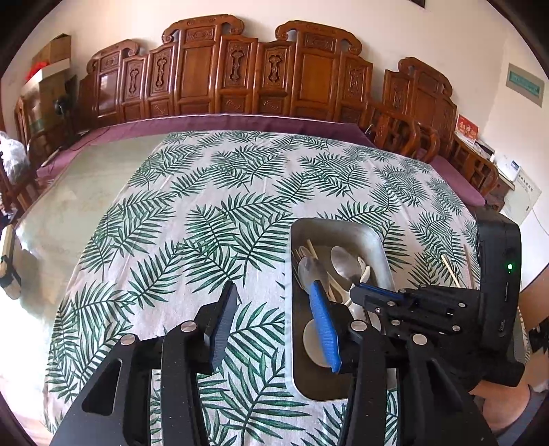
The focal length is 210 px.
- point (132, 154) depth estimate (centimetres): 46.4
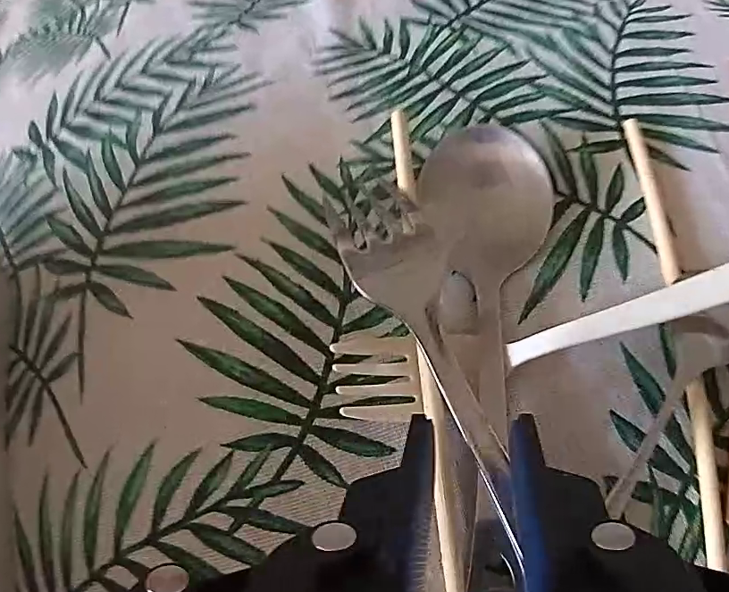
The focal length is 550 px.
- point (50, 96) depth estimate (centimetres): 25.0
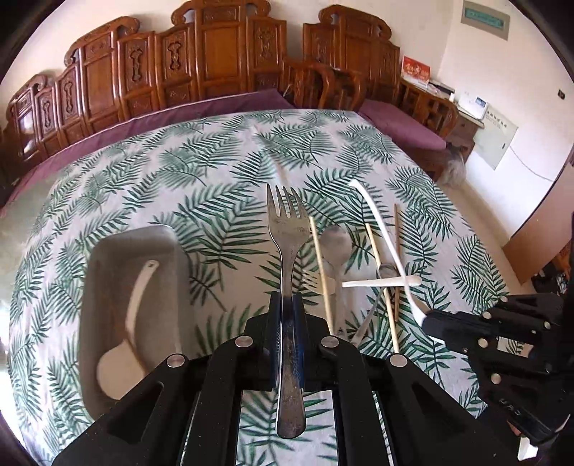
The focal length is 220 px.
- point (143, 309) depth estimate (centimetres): 20.8
